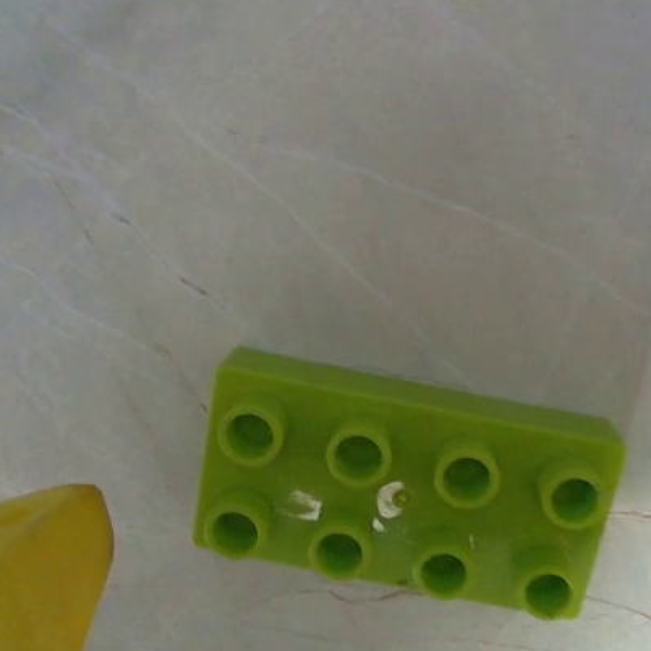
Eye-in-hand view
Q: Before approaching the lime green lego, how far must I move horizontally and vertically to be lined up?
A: 6 millimetres to the right and 4 millimetres up should do it.
